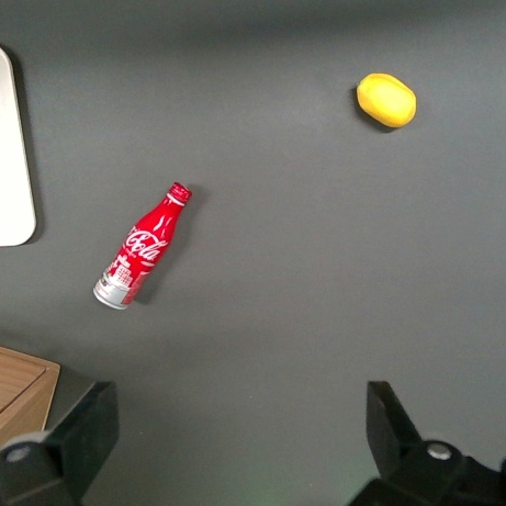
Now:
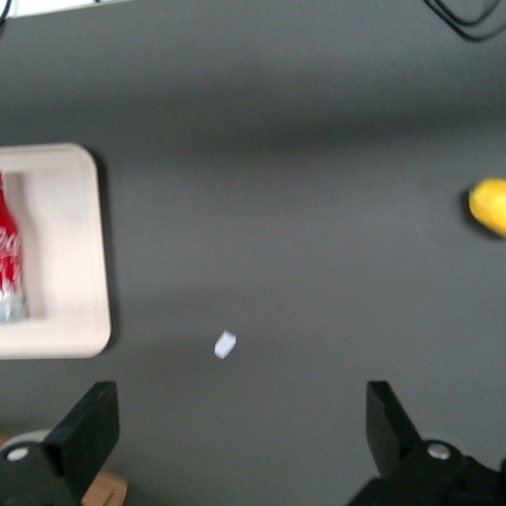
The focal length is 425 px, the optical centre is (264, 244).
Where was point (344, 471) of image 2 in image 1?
[255, 342]
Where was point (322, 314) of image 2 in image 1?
[229, 200]
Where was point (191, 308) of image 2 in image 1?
[110, 198]
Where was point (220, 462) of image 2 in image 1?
[144, 339]
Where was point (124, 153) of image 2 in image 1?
[37, 49]
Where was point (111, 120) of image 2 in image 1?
[22, 16]
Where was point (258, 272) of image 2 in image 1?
[170, 163]
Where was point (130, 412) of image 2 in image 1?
[59, 297]
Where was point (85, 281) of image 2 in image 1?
[8, 175]
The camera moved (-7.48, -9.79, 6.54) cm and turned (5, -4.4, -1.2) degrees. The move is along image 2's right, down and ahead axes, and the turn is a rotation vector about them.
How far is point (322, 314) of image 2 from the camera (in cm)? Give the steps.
In image 1: (229, 200)
Lens distortion: small
Without the rotation = (229, 200) rotated by (-5, 4.4, 1.2) degrees = (262, 237)
Parallax in y = 237 - 314 = -77 px
Pixels from centre = 237 - 244 = -7 px
Depth = (focal length * move down - pixels from centre * move ahead) / parallax = (425 * (-9.79) - (-7) * 6.54) / (-77) = (-4160.75 - (-45.78)) / (-77) = -4114.97 / (-77) = 53.4 cm
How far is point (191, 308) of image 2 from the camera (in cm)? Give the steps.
In image 1: (110, 198)
Lens distortion: small
Without the rotation = (110, 198) rotated by (-5, 4.4, 1.2) degrees = (147, 233)
Parallax in y = 233 - 308 = -75 px
Pixels from centre = 233 - 244 = -11 px
Depth = (focal length * move down - pixels from centre * move ahead) / parallax = (425 * (-9.79) - (-11) * 6.54) / (-75) = (-4160.75 - (-71.94)) / (-75) = -4088.81 / (-75) = 54.5 cm
